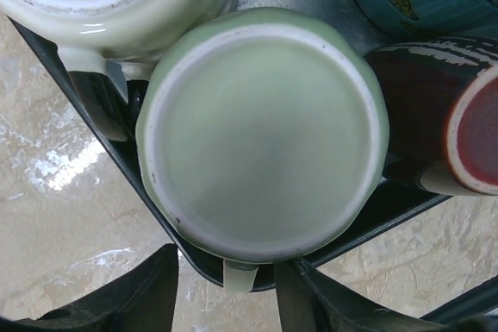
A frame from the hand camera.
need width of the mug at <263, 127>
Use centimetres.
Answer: 7.3 centimetres
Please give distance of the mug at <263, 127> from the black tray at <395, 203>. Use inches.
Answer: 4.6 inches
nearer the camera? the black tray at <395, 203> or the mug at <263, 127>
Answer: the mug
